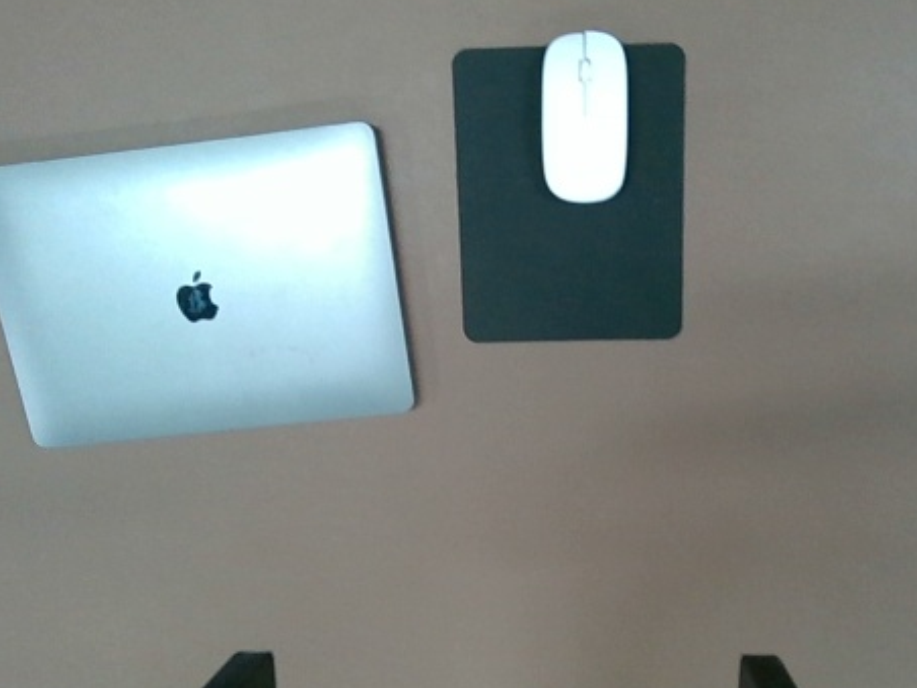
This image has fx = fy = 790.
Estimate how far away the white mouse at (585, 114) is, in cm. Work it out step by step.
Physical size ≈ 11.3 cm
Endpoints: (585, 31), (585, 201)
Apparent size = 201 - 31 = 170 px
Depth = focal length * physical size / apparent size = 790 * 11.3 / 170 = 52.5 cm
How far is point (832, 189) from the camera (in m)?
0.571
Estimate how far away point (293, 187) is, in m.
0.565
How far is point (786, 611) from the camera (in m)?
0.647
